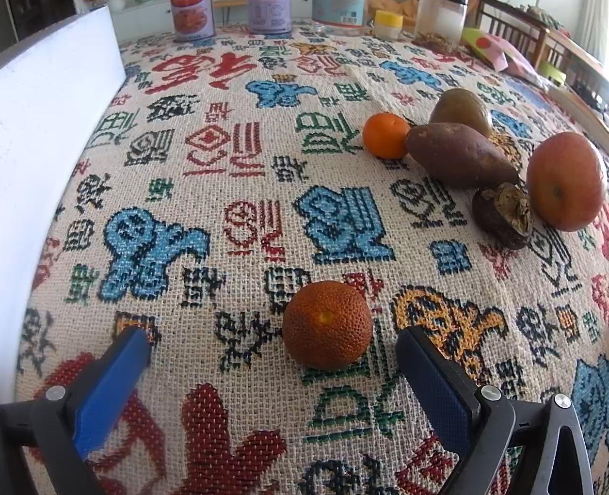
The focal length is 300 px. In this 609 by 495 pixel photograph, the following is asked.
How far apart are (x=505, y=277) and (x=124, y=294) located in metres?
0.195

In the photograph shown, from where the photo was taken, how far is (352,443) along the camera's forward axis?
92mm

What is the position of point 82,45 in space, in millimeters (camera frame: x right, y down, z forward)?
(-179, -172, 154)

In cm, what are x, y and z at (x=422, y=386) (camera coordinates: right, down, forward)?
(4.1, 4.6, 8.7)

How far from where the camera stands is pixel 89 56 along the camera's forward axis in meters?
0.171

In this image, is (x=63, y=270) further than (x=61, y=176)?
No

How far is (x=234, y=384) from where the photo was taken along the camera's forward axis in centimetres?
10.2

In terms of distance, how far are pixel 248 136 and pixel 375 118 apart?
3.39 inches

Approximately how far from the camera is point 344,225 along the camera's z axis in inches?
5.91

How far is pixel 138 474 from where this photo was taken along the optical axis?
7.4 cm

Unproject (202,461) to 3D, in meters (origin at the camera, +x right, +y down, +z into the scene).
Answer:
(-0.034, 0.077, 0.082)

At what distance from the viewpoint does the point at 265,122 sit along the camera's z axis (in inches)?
8.02

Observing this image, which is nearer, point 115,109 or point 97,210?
point 97,210

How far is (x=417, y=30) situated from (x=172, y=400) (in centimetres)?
58.3

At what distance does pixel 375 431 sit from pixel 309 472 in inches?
1.11

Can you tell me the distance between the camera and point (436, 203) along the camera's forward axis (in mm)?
165

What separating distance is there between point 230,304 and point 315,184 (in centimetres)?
8.3

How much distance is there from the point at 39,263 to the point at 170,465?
13.1 cm

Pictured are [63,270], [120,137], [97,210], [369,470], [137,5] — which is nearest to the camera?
[369,470]

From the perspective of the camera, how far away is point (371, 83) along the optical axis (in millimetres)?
258

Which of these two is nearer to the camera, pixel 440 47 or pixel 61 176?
pixel 61 176

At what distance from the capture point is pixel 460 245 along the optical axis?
0.148m

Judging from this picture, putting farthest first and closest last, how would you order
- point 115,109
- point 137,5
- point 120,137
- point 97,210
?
point 137,5 > point 115,109 > point 120,137 > point 97,210
